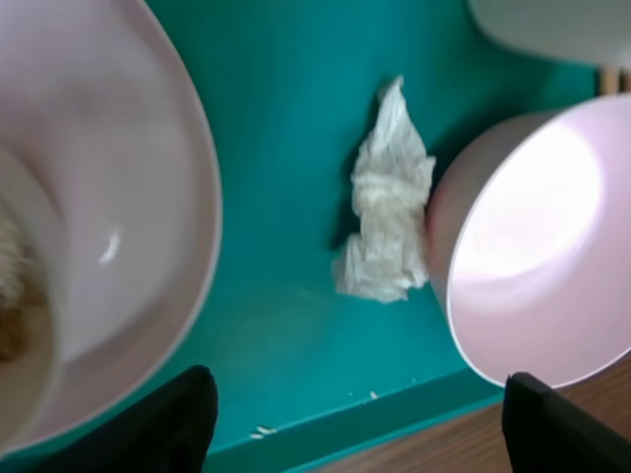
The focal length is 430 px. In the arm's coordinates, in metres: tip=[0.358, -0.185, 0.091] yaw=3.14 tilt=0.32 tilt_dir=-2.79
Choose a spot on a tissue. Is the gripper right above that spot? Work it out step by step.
Tissue: at (379, 264)
Going straight down, the gripper lands at: (294, 247)
Gap right in the picture ~ 0.028 m
Gap up in the picture ~ -0.001 m
Picture right, in the arm's axes = (cos(yaw), sin(yaw)) = (cos(3.14), sin(3.14)) = (-1.000, 0.002)
Picture up, in the arm's axes = (-sin(yaw), cos(yaw)) = (-0.002, -1.000)
Move = gap right * picture right + gap up * picture up = 0.028 * (-1.000, 0.002) + (-0.001) * (-0.002, -1.000) = (-0.028, 0.001) m
New position = tip + move = (0.358, -0.185) + (-0.028, 0.001) = (0.330, -0.184) m
Distance to move = sqrt((-0.028)**2 + 0.001**2) = 0.028 m
Lined up (within 0.02 m)? 0.028 >= 0.02, so no
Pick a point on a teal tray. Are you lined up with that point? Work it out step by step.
Teal tray: at (303, 347)
Going straight down, the gripper lands at: (294, 247)
Gap right in the picture ~ 0.002 m
Gap up in the picture ~ -0.050 m
Picture right, in the arm's axes = (cos(yaw), sin(yaw)) = (cos(3.14), sin(3.14)) = (-1.000, 0.002)
Picture up, in the arm's axes = (-sin(yaw), cos(yaw)) = (-0.002, -1.000)
Move = gap right * picture right + gap up * picture up = 0.002 * (-1.000, 0.002) + (-0.050) * (-0.002, -1.000) = (-0.002, 0.050) m
New position = tip + move = (0.358, -0.185) + (-0.002, 0.050) = (0.356, -0.135) m
Distance to move = sqrt((-0.002)**2 + 0.050**2) = 0.050 m
Lined up (within 0.02 m)? 0.050 >= 0.02, so no
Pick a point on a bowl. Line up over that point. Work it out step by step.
Bowl: at (572, 208)
Going straight down, the gripper lands at: (294, 247)
Gap right in the picture ~ 0.130 m
Gap up in the picture ~ 0.009 m
Picture right, in the arm's axes = (cos(yaw), sin(yaw)) = (cos(3.14), sin(3.14)) = (-1.000, 0.002)
Picture up, in the arm's axes = (-sin(yaw), cos(yaw)) = (-0.002, -1.000)
Move = gap right * picture right + gap up * picture up = 0.130 * (-1.000, 0.002) + 0.009 * (-0.002, -1.000) = (-0.130, -0.009) m
New position = tip + move = (0.358, -0.185) + (-0.130, -0.009) = (0.228, -0.194) m
Distance to move = sqrt((-0.130)**2 + (-0.009)**2) = 0.130 m
Lined up before moving (within 0.02 m)? 0.130 >= 0.02, so no
